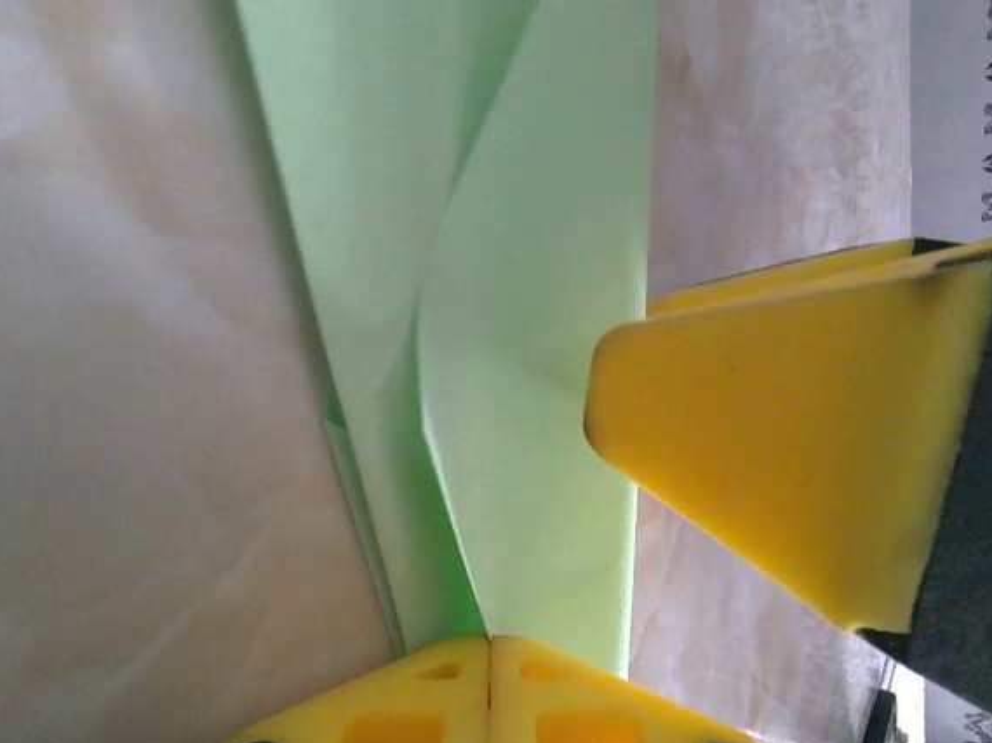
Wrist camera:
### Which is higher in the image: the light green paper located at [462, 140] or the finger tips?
The light green paper located at [462, 140].

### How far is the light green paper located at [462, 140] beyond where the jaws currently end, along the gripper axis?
Approximately 3.1cm.

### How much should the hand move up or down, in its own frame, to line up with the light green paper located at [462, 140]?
6.6cm up.

